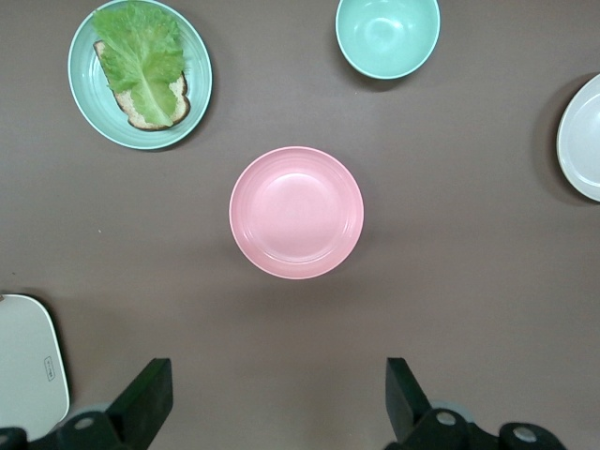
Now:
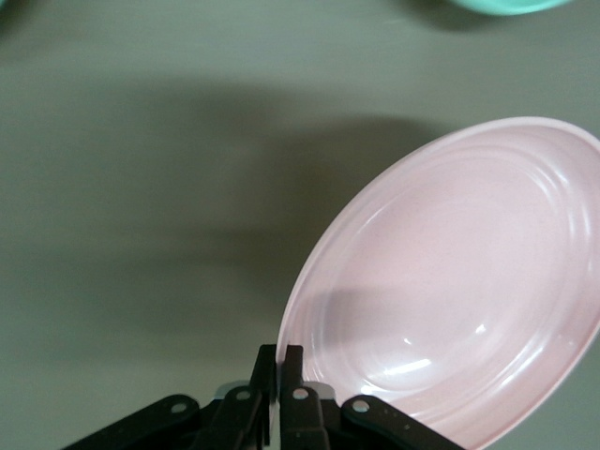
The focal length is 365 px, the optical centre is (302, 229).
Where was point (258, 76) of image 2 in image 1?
[300, 128]
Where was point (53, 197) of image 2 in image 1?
[213, 201]
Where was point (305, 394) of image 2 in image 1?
on the gripper
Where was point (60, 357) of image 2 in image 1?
[213, 300]
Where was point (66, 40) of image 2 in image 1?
[220, 130]
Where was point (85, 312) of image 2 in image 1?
[226, 267]
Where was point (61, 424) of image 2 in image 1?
[212, 351]
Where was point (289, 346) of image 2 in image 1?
on the gripper
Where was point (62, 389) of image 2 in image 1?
[213, 323]
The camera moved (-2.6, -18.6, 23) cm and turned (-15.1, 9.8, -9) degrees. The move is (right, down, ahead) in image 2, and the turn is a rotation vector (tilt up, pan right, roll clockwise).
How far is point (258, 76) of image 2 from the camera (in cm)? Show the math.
Match in image 1: (300, 128)
Lens distortion: small
With the camera's turn undone = (300, 128) rotated by (15.1, -9.8, 9) degrees = (259, 7)
Disparity in y = 7 - 76 = -69 px
Pixels from centre = 7 - 229 = -222 px
Depth = (focal length · move down - pixels from centre · move ahead) / disparity = (365 · (-18.6) - (-222) · 23) / (-69) = (-6789 - (-5106)) / (-69) = -1683 / (-69) = 24.4 cm
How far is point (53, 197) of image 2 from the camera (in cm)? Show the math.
Match in image 1: (213, 201)
Lens distortion: small
With the camera's turn undone = (213, 201) rotated by (15.1, -9.8, 9) degrees = (149, 74)
Disparity in y = 74 - 197 = -123 px
Pixels from centre = 74 - 229 = -155 px
Depth = (focal length · move down - pixels from centre · move ahead) / disparity = (365 · (-18.6) - (-155) · 23) / (-123) = (-6789 - (-3565)) / (-123) = -3224 / (-123) = 26.2 cm
